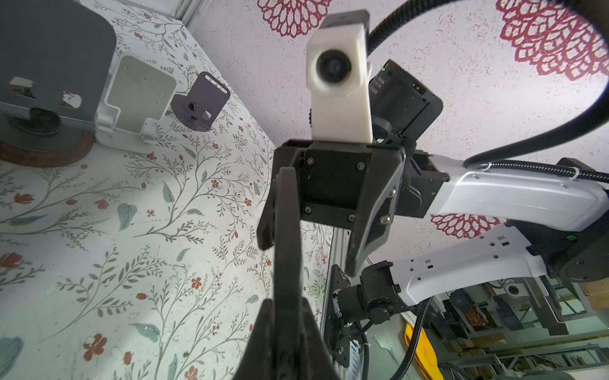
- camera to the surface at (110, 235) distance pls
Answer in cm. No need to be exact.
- about 23 centimetres
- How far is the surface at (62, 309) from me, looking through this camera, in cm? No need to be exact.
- about 18 centimetres
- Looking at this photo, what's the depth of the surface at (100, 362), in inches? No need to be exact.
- about 7 inches
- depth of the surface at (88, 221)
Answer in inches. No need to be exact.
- about 9 inches
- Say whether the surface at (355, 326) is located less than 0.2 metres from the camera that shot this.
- no
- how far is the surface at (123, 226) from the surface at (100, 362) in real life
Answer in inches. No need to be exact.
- about 5 inches
